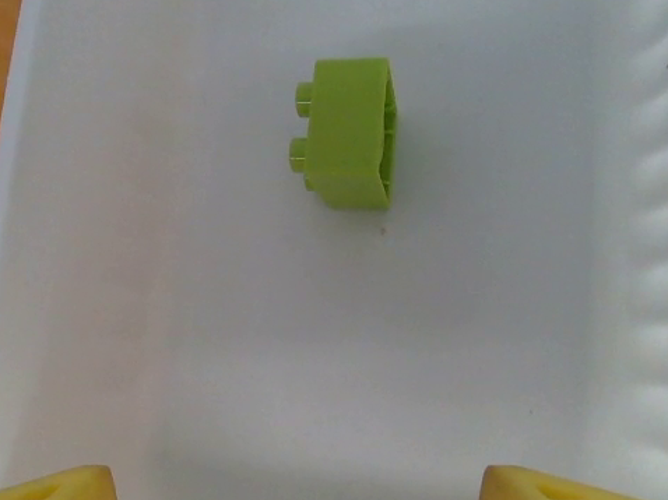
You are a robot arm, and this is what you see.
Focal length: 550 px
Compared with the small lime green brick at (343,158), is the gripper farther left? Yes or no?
yes

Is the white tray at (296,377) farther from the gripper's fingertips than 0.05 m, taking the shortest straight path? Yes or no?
yes

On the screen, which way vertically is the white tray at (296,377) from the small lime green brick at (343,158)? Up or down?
down

